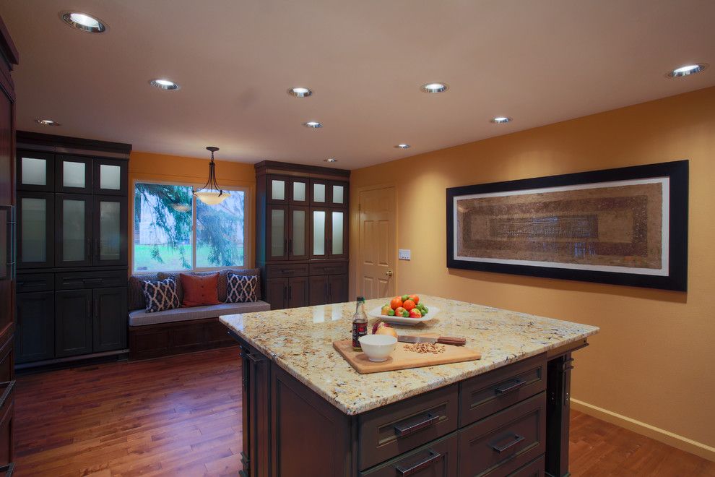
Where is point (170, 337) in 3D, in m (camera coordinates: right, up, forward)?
(-2.16, -1.14, 4.42)

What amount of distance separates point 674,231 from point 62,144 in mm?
5492

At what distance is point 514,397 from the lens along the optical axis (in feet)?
5.61

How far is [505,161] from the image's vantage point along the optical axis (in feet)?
12.2

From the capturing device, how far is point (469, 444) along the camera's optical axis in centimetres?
152

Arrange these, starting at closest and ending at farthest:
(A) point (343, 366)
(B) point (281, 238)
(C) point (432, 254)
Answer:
1. (A) point (343, 366)
2. (C) point (432, 254)
3. (B) point (281, 238)

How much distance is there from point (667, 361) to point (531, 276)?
44.3 inches

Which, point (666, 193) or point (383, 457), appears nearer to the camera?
point (383, 457)

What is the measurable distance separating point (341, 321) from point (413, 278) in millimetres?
2660

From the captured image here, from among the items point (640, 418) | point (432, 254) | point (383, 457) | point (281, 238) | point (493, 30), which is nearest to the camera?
point (383, 457)

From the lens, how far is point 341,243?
233 inches

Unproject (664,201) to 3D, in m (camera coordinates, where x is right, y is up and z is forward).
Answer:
(2.15, 0.26, 2.69)

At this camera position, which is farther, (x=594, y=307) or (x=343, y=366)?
(x=594, y=307)

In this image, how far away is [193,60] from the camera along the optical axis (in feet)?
7.07

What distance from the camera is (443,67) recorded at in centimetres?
223

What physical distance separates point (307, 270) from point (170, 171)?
223cm

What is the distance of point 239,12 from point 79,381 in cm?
381

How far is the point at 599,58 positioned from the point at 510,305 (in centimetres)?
229

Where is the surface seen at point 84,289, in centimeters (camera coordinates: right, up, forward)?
(-294, -55, 413)

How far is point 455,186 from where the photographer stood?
4.23 meters

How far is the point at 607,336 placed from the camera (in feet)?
9.94

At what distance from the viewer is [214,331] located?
4.68m

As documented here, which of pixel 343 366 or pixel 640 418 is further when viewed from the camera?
pixel 640 418
